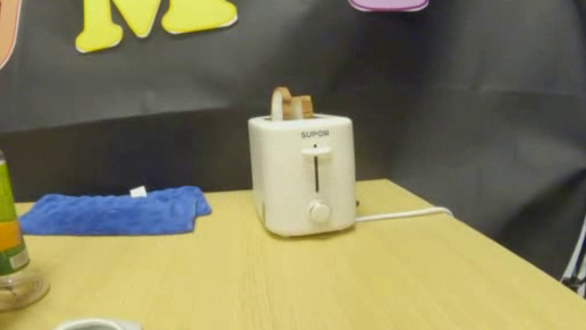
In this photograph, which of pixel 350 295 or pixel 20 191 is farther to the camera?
pixel 20 191

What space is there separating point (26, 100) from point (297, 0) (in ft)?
2.048

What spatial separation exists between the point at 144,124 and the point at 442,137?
0.581 metres

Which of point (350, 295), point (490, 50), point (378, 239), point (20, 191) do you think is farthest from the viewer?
point (20, 191)

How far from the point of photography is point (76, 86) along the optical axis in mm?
636

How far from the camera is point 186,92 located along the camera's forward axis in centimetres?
64.9

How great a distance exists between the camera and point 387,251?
40.7cm

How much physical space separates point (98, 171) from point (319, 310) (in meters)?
0.588

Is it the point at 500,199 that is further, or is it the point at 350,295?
the point at 500,199

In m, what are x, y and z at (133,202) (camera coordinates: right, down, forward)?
(-0.278, 0.073, 0.585)

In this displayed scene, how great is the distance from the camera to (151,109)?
65.1 cm

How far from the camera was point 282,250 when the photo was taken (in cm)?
42.7

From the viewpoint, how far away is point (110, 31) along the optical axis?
628mm

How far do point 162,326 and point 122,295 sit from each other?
0.079 m

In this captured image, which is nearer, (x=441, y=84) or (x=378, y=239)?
(x=378, y=239)

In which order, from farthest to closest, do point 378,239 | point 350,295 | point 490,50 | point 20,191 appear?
point 20,191
point 490,50
point 378,239
point 350,295

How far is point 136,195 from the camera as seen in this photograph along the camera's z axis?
664 millimetres

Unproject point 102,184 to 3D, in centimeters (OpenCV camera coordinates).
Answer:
(-39.4, 4.3, 67.7)

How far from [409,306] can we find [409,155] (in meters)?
0.455

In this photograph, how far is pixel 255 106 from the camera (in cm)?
65.7

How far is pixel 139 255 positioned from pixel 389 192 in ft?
1.482

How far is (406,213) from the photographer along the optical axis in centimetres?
52.5

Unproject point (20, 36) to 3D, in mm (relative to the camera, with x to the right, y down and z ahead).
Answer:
(-608, -364, 614)
